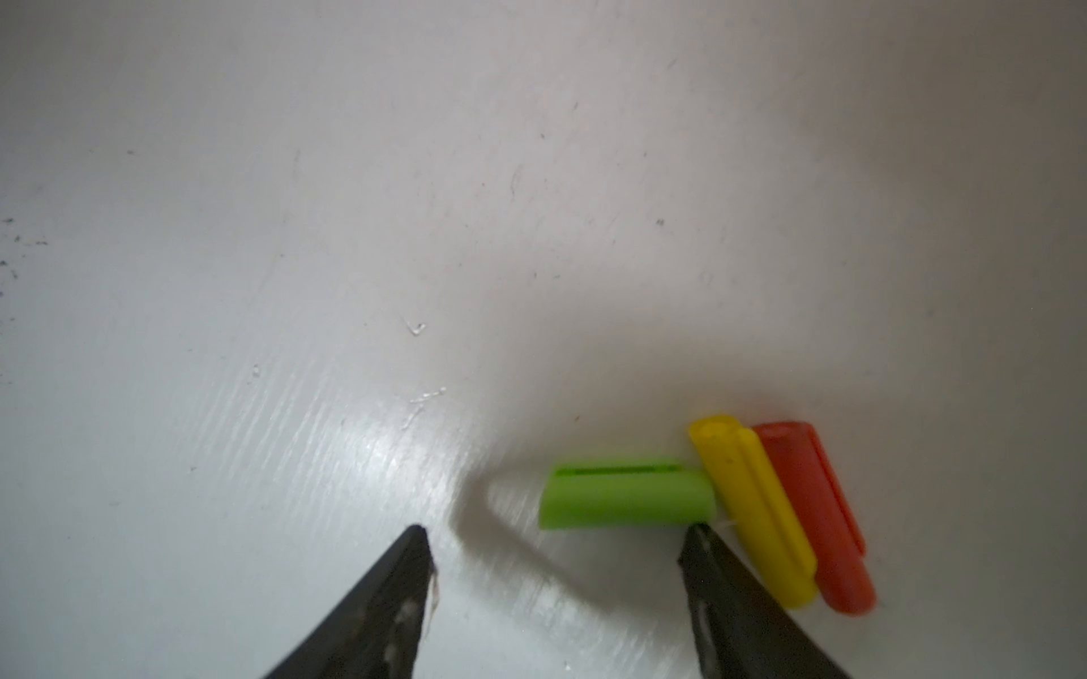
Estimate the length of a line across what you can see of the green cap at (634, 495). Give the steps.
True size ≈ 4.1 cm
Edge pixels: (540, 498), (714, 493)
Apparent size = √((714 − 540)² + (498 − 493)²) = 174 px
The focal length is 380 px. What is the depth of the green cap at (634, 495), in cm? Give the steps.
Distance = focal length × true size / apparent size = 380 × 4.1 / 174 = 9.0 cm
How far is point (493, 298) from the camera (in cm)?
10.0
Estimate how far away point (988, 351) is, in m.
0.086
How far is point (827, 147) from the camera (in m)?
0.090
